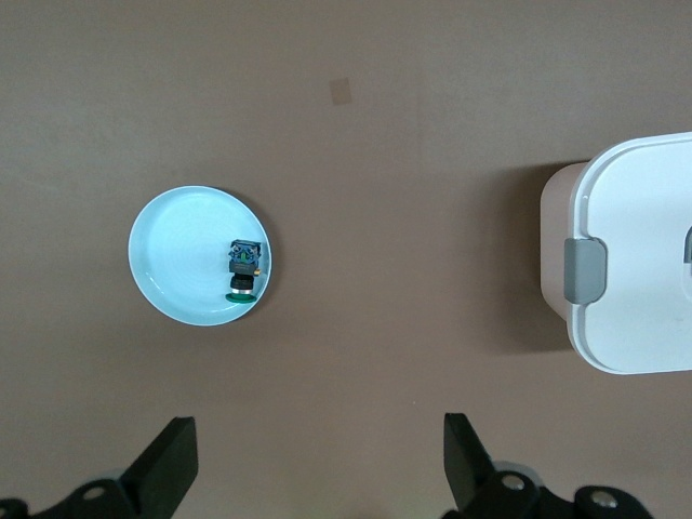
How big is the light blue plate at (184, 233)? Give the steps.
Physical size ~ 18.4 cm
Edges: (129, 255), (270, 255)
Size in pixels = 270 - 129 = 141 px
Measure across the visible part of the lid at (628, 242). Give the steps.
Physical size ~ 22.6 cm
Edges: (628, 142), (628, 372)
Size in pixels = 372 - 142 = 230 px
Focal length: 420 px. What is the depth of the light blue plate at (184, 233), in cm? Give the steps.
Distance = focal length * physical size / size in pixels = 420 * 18.4 / 141 = 54.8 cm
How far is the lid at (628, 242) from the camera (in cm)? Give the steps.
Distance = focal length * physical size / size in pixels = 420 * 22.6 / 230 = 41.3 cm
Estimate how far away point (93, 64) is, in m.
0.505
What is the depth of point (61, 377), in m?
0.593
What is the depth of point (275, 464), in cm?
62.2
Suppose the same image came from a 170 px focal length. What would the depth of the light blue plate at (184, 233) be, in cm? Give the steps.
Distance = focal length * physical size / size in pixels = 170 * 18.4 / 141 = 22.2 cm
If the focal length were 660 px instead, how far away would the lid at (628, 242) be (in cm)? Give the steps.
Distance = focal length * physical size / size in pixels = 660 * 22.6 / 230 = 64.9 cm
